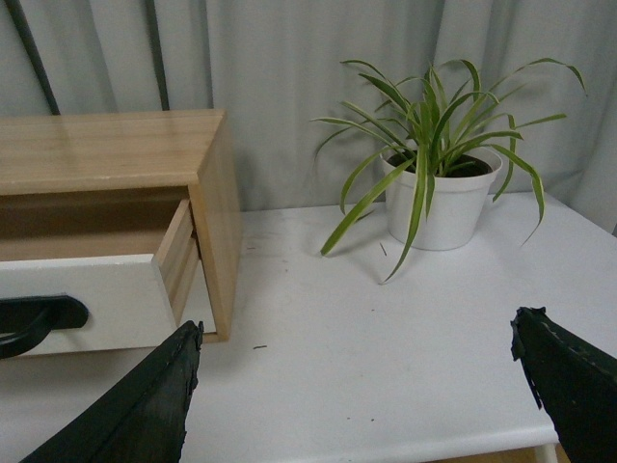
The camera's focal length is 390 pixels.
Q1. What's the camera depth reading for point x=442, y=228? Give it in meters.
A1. Roughly 0.58 m from the viewpoint.

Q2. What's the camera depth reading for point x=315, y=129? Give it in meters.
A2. Roughly 0.65 m from the viewpoint.

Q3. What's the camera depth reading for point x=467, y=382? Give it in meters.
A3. Roughly 0.39 m from the viewpoint.

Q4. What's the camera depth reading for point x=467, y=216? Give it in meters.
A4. Roughly 0.57 m from the viewpoint.

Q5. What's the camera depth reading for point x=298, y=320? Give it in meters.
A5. Roughly 0.48 m from the viewpoint.

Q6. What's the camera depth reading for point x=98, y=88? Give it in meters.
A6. Roughly 0.60 m from the viewpoint.

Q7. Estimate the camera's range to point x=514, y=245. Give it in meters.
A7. Roughly 0.61 m from the viewpoint.

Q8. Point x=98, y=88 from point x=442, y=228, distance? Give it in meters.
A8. That's roughly 0.58 m.

